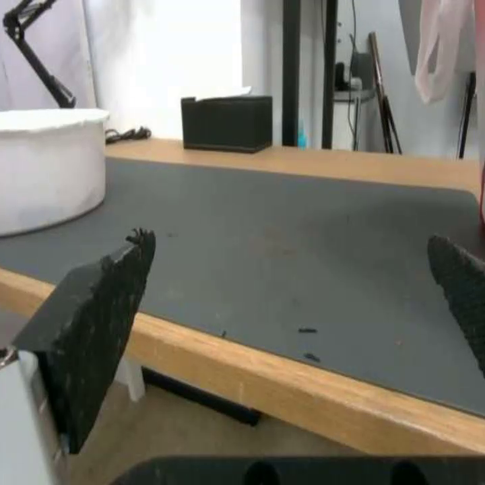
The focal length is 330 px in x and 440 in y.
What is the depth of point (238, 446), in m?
1.168
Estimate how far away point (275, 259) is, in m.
0.347
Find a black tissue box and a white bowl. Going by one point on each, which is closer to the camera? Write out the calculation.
Black tissue box: at (228, 124), depth: about 78.1 cm
White bowl: at (19, 172), depth: about 35.6 cm
Compare the depths: 35.6 < 78.1
Closer: white bowl
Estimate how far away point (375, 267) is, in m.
0.329
